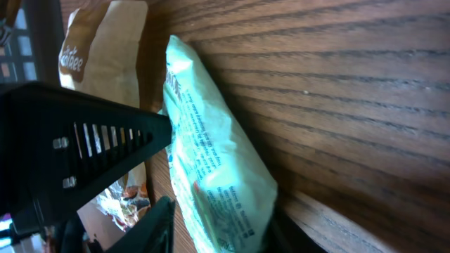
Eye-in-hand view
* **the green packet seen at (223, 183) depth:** 3.4 in.
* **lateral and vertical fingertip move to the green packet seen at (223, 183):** 0.0 in to the right, 0.6 in up.
